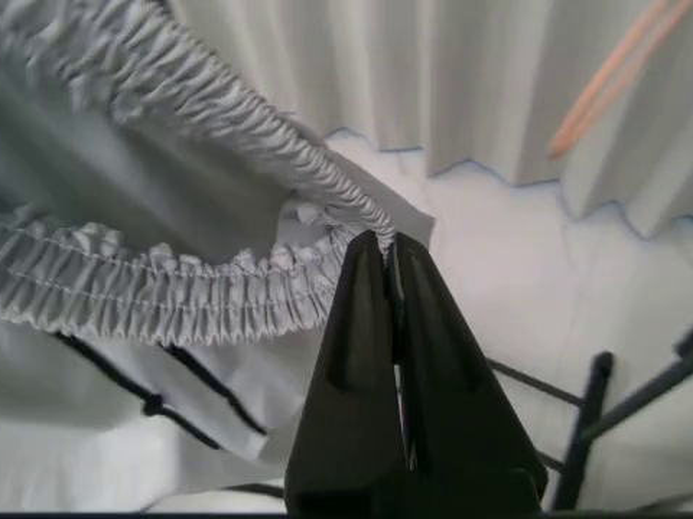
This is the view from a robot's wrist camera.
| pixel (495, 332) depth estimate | 42.9 in. |
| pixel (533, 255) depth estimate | 46.7 in. |
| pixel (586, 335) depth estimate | 41.7 in. |
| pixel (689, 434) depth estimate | 36.5 in. |
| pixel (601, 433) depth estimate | 32.5 in. |
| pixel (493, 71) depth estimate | 42.6 in. |
